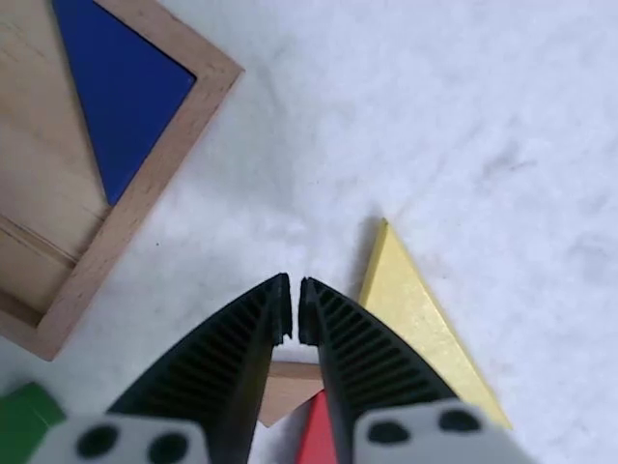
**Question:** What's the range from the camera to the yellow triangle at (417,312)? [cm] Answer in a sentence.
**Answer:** The yellow triangle at (417,312) lies at roughly 14.6 cm from the camera.

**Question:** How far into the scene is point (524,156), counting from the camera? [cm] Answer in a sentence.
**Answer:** Point (524,156) sits 13.8 cm from the camera.

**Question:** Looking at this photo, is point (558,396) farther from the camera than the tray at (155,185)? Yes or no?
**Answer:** yes

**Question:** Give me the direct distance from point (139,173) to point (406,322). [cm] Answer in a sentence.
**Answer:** The Euclidean distance from point (139,173) to point (406,322) measures 9.7 cm.

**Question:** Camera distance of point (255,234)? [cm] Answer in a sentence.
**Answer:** Relative to the camera, point (255,234) sits at a depth of 14.5 cm.

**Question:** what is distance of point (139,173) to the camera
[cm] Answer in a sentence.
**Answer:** Relative to the camera, point (139,173) sits at a depth of 13.1 cm.

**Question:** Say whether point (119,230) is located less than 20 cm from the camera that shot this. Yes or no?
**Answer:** yes

